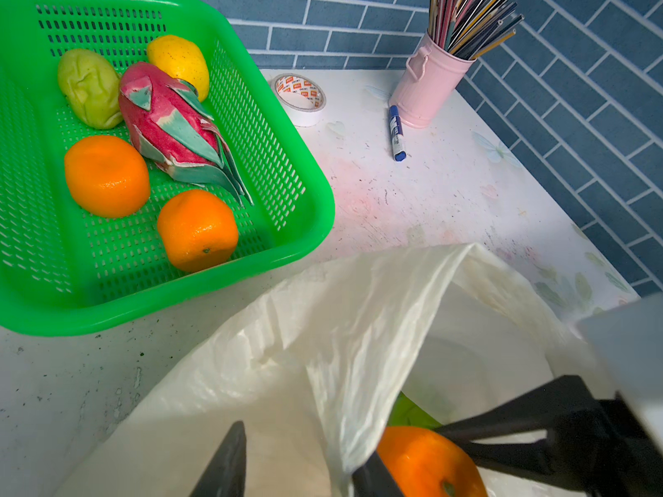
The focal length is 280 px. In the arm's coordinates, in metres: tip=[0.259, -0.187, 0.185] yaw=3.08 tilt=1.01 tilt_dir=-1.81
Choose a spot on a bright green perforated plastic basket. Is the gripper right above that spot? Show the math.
Bright green perforated plastic basket: at (145, 310)
Spot straight below the gripper: (234, 440)
Error right in the picture ≈ -0.072 m
Error up in the picture ≈ 0.067 m
Picture right, in the arm's axes = (cos(yaw), sin(yaw)) = (cos(3.08), sin(3.08)) = (-0.998, 0.062)
Picture up, in the arm's axes = (-sin(yaw), cos(yaw)) = (-0.062, -0.998)
Move = error right × picture right + error up × picture up = -0.072 × (-0.998, 0.062) + 0.067 × (-0.062, -0.998) = (0.068, -0.071) m
New position = tip + move = (0.259, -0.187) + (0.068, -0.071) = (0.327, -0.258) m
Distance to move = √(0.068² + (-0.071)²) = 0.098 m
Lined up (within 0.02 m)? 0.098 ≥ 0.02, so no
